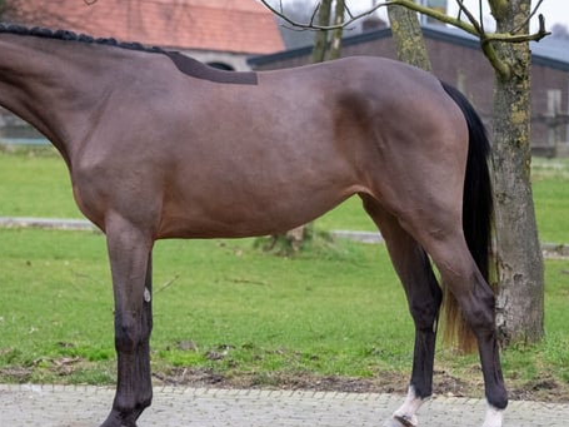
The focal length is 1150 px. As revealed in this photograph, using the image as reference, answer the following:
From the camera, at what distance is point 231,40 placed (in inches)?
1326

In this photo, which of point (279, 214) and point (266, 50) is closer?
point (279, 214)

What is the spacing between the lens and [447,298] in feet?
21.4

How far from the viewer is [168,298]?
11.3 metres

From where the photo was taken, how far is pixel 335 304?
11.2m

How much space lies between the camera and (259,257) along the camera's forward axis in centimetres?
1425

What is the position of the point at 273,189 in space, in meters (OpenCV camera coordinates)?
(-0.06, -0.13, 6.15)

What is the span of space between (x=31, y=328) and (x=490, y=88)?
10.1 metres

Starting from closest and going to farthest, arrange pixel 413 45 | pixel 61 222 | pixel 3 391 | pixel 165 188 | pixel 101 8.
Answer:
1. pixel 165 188
2. pixel 3 391
3. pixel 413 45
4. pixel 61 222
5. pixel 101 8

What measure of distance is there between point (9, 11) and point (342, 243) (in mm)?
13098

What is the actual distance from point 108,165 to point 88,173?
11cm

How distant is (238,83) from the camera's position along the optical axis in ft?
20.5

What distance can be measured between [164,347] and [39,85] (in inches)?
127

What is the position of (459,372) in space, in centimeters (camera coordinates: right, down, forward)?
(123, 112, 824)

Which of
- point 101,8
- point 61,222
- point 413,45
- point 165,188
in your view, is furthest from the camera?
point 101,8

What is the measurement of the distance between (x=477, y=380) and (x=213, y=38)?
2652 cm

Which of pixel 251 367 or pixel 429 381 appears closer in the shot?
pixel 429 381

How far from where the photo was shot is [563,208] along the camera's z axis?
17058 mm

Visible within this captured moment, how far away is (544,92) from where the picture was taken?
21.5 metres

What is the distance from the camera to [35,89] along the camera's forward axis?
20.0ft

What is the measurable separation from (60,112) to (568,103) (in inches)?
642

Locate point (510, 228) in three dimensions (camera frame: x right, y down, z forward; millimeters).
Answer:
(1638, 108, 8500)

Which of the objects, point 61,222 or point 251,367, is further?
point 61,222
